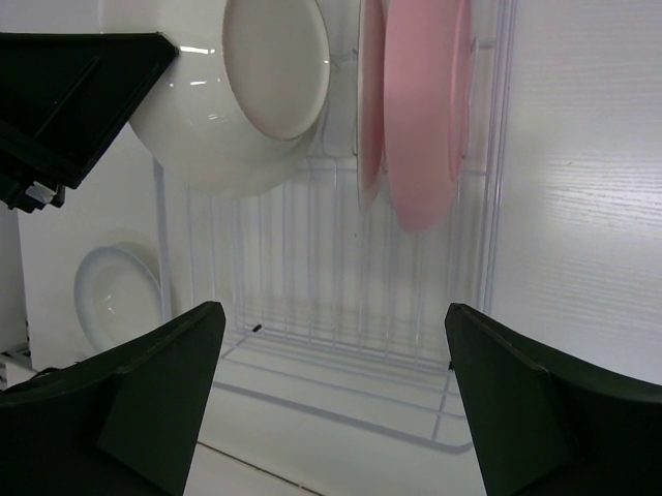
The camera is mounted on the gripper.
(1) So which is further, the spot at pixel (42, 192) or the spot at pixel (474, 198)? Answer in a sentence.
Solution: Given the spot at pixel (42, 192) and the spot at pixel (474, 198), the farther one from the lens is the spot at pixel (474, 198).
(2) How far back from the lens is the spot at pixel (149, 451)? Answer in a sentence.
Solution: The spot at pixel (149, 451) is at a depth of 9.2 cm.
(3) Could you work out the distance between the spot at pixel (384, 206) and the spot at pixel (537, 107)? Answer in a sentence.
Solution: The segment joining the spot at pixel (384, 206) and the spot at pixel (537, 107) has a length of 16.1 cm.
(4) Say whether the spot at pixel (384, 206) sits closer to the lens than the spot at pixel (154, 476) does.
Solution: Nope.
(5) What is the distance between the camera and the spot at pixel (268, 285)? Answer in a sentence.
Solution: The camera depth at the spot at pixel (268, 285) is 48.9 cm.
